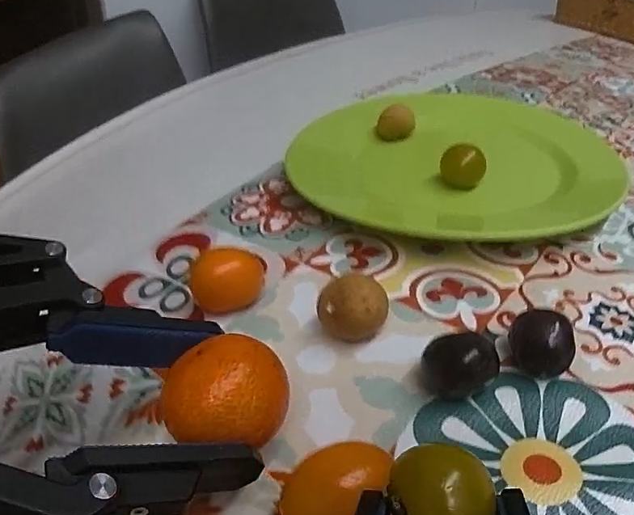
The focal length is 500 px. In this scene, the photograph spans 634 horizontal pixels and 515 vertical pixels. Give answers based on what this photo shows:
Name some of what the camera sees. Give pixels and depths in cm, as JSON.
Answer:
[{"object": "green plate", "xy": [538, 200], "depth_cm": 27.3}]

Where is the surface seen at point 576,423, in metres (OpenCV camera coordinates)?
(0.095, 0.060, 0.158)

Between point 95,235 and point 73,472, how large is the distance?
252mm

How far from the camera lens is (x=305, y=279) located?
24.7 centimetres

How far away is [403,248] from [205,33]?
987 millimetres

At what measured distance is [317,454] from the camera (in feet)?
0.454

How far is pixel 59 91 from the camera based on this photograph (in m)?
0.804

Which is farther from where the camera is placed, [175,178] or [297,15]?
[297,15]

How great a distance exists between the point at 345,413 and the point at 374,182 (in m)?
0.170

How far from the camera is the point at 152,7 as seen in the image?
3.196ft

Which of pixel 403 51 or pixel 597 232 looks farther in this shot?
pixel 403 51

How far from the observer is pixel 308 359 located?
8.02 inches

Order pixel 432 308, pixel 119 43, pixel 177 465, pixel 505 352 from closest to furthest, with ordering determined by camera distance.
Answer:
pixel 177 465
pixel 505 352
pixel 432 308
pixel 119 43

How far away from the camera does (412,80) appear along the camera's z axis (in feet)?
1.689

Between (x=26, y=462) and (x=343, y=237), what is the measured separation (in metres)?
0.196

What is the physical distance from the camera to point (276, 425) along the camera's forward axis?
0.468 ft

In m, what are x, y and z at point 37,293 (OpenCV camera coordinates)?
(-0.088, 0.006, 0.138)

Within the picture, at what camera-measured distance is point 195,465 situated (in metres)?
0.119
